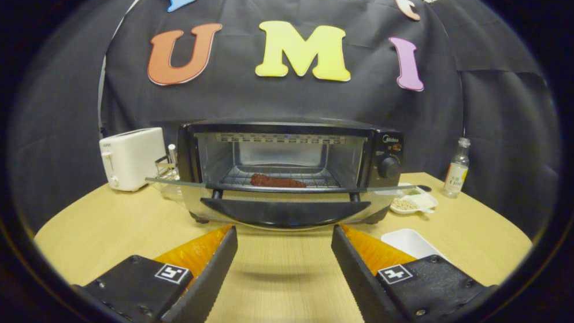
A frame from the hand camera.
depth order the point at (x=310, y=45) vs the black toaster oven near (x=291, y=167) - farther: The point at (x=310, y=45)
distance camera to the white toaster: 34.9cm
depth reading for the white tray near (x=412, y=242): 21.0cm
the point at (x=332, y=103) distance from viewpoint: 61.4cm
